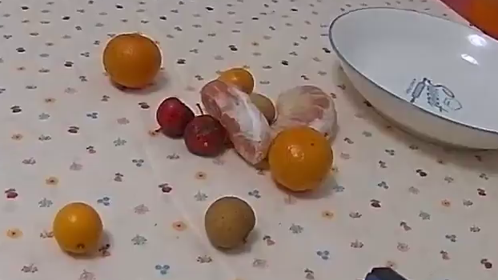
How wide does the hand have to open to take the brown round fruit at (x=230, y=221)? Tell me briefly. That'd be about 27 mm.
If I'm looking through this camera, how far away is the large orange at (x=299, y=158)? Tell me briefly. Approximately 341 mm.
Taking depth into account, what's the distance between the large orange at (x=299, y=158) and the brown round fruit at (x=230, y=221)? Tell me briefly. Best guess: 66 mm.
